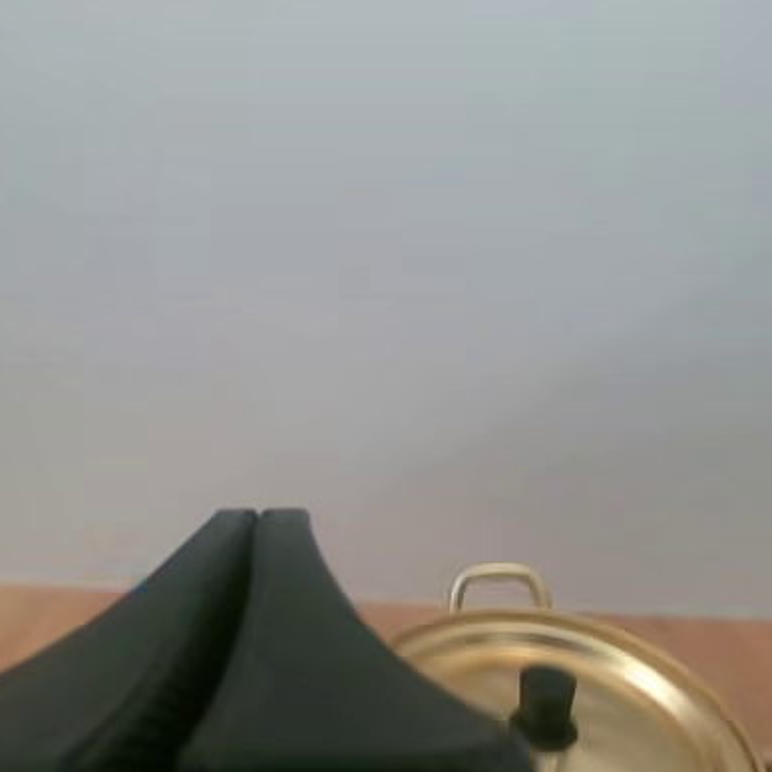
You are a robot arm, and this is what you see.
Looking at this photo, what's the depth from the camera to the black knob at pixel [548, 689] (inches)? 12.0 in
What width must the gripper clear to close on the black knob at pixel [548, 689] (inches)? 0.8 in
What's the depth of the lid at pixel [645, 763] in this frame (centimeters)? 30.7 cm
